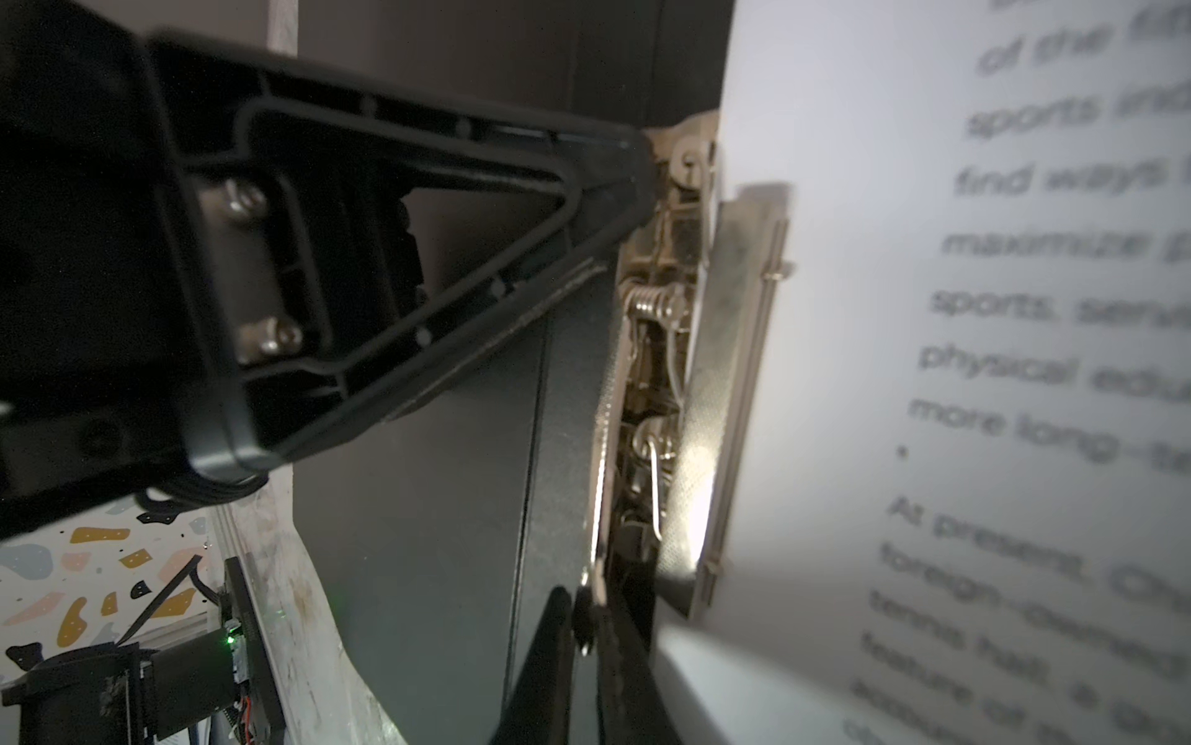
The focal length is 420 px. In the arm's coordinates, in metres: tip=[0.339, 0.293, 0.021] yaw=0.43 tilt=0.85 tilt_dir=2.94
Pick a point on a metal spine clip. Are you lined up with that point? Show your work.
Metal spine clip: pixel (709, 361)
Where the gripper would land if it went straight down: (591, 601)
Offset right in the picture ≈ 0.033 m
Offset up in the picture ≈ 0.052 m
Picture right, in the arm's axes = (cos(yaw), sin(yaw)) = (cos(0.43), sin(0.43)) = (0.909, 0.417)
Picture up, in the arm's axes = (-sin(yaw), cos(yaw)) = (-0.417, 0.909)
Move = offset right * picture right + offset up * picture up = 0.033 * (0.909, 0.417) + 0.052 * (-0.417, 0.909) = (0.008, 0.061) m
Target = tip + move = (0.339, 0.293) + (0.008, 0.061) = (0.347, 0.354) m
Length of the move = sqrt(0.008^2 + 0.061^2) = 0.062 m
Lined up (within 0.02 m)? 0.062 >= 0.02, so no
